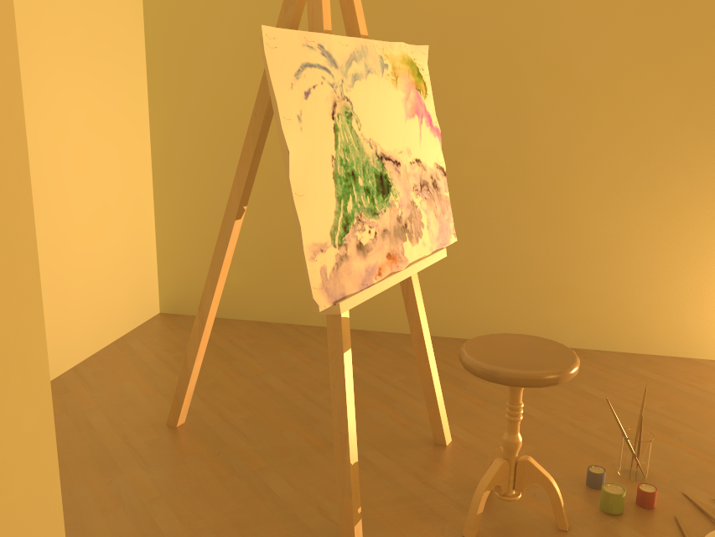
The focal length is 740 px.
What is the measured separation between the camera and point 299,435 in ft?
9.29

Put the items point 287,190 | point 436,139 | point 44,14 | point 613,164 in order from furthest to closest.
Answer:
point 287,190, point 613,164, point 44,14, point 436,139

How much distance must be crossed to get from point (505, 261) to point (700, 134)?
1.07m

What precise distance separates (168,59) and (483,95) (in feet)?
5.44

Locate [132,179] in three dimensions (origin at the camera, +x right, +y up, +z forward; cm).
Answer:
(-119, 47, 390)

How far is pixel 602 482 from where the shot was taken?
2.49 meters

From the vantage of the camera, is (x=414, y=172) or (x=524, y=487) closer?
(x=524, y=487)

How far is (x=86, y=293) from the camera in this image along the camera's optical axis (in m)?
3.55

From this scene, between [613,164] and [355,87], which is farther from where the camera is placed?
[613,164]

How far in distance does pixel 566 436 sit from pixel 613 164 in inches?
56.1

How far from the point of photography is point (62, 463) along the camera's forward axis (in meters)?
2.59

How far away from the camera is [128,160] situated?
3.86 m

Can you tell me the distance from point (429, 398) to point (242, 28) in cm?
220

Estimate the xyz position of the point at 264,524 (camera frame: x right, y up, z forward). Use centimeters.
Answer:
(-28, -78, 225)

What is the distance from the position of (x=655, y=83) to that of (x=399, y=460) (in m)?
2.13

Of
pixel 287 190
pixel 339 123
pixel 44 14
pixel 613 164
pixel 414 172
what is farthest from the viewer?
pixel 287 190

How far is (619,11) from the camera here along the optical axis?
11.3ft

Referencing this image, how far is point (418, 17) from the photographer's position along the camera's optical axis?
3.63 metres

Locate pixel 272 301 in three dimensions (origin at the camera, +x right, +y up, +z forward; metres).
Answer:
(-0.48, -0.19, 4.14)

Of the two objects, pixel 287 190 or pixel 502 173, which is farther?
pixel 287 190

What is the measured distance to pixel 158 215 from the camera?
13.7 ft

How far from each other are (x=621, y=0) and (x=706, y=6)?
0.36 m

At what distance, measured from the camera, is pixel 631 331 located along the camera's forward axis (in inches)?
148
